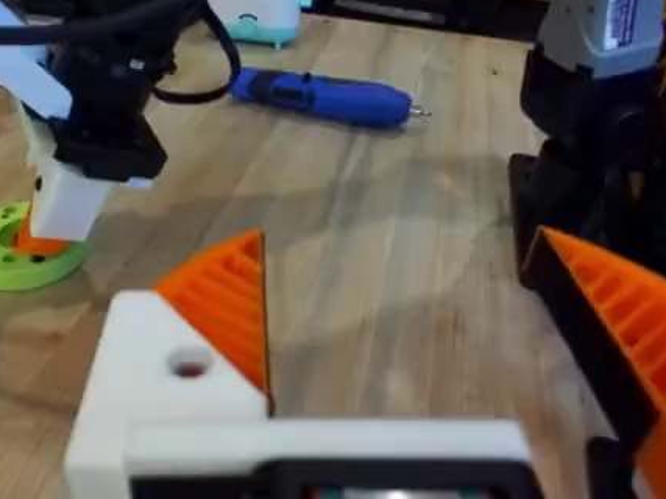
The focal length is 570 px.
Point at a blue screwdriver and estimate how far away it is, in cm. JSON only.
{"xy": [365, 103], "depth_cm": 59.4}
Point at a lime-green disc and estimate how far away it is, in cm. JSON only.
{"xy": [0, 270], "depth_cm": 38.7}
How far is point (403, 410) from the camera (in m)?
0.33
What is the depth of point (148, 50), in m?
0.30
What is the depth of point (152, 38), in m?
0.29
